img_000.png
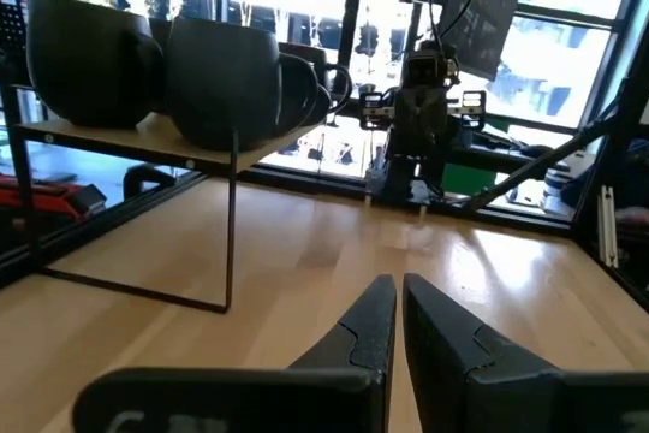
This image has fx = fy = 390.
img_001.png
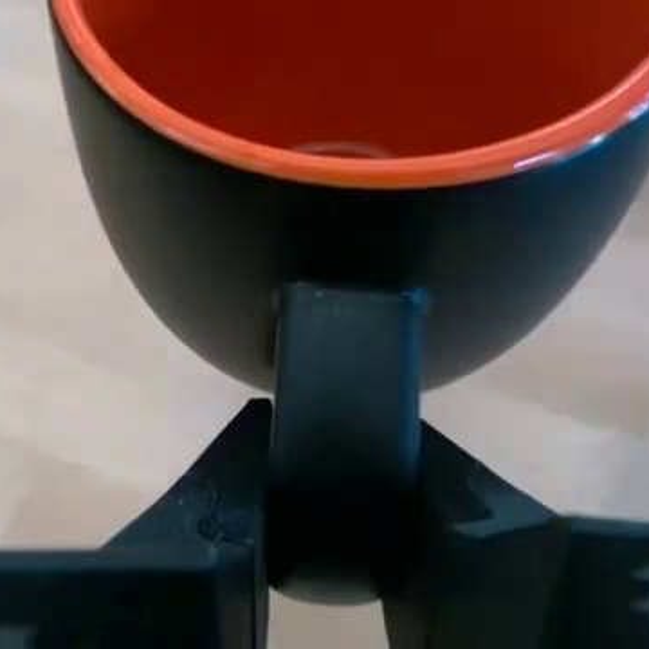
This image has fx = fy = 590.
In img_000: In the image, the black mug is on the left.
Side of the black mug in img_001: right.
